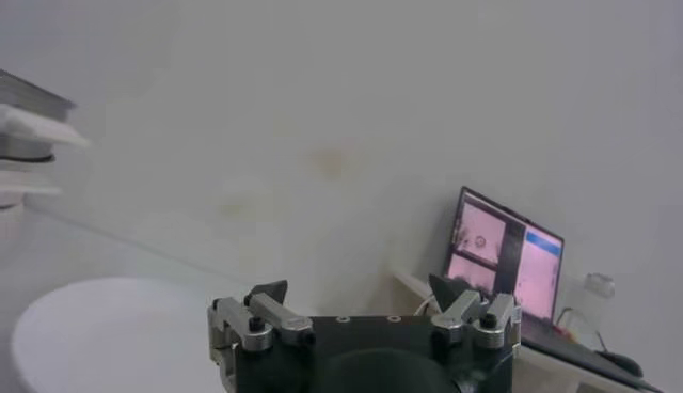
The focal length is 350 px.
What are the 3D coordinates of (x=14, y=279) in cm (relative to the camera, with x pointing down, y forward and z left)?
(9.2, 42.0, 39.8)

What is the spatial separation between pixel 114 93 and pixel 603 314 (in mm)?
1385

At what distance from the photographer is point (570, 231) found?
98.0 centimetres

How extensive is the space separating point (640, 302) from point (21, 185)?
1472 mm

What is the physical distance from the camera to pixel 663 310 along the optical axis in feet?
3.626

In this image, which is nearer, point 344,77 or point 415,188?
point 344,77

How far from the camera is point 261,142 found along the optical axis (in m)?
0.740

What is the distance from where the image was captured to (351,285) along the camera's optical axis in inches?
32.94

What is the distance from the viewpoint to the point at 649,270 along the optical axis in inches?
42.05

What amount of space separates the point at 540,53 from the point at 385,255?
25.15 inches

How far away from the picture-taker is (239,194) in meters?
0.742

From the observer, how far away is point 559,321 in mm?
998

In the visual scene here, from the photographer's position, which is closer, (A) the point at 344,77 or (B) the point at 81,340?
(B) the point at 81,340

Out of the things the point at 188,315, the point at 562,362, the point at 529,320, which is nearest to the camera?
the point at 188,315

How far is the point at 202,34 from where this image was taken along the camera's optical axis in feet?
2.313

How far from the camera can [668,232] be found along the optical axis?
106.8 centimetres

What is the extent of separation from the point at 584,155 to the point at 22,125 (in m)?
1.147

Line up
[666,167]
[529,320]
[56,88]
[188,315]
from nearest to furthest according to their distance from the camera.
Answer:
[188,315]
[56,88]
[529,320]
[666,167]

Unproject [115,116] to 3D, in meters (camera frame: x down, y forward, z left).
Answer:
(-0.167, 0.678, 0.445)

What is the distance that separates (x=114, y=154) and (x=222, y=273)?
316 millimetres

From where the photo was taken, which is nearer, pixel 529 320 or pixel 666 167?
pixel 529 320

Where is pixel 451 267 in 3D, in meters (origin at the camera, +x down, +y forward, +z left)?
(0.146, 0.797, -0.244)

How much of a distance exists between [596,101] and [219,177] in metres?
0.986
